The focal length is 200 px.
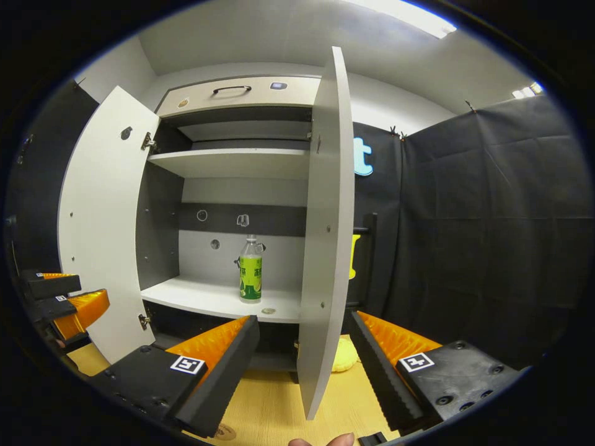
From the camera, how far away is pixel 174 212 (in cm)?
64.6

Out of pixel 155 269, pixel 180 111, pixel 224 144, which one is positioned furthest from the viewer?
pixel 224 144

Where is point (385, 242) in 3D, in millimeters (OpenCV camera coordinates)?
(541, 134, 1129)

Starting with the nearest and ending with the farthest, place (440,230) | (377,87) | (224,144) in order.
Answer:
(224,144) → (440,230) → (377,87)

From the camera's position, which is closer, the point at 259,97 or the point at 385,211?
the point at 259,97

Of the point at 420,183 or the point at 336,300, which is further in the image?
the point at 420,183

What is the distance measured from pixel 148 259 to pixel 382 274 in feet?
3.937

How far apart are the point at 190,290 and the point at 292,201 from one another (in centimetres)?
51.0

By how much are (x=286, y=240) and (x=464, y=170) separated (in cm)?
95.8

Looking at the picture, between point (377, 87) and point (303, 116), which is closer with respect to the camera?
point (303, 116)

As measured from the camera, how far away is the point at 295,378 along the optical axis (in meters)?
0.476

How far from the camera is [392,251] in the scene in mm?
1135

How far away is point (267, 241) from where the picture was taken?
722mm

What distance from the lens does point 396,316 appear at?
1004 millimetres

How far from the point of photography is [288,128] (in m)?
0.605

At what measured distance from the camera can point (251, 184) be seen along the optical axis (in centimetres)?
72.7

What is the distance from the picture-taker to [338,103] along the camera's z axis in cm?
19.2

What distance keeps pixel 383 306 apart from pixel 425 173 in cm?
98.6

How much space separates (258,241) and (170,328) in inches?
20.85

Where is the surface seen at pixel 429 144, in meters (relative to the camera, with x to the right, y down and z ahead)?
(0.815, -0.559, 0.946)

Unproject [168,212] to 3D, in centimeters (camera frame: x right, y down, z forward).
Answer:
(-45.7, -4.4, 60.3)

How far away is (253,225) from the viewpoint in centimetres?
72.6

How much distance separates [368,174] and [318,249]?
101.3 cm
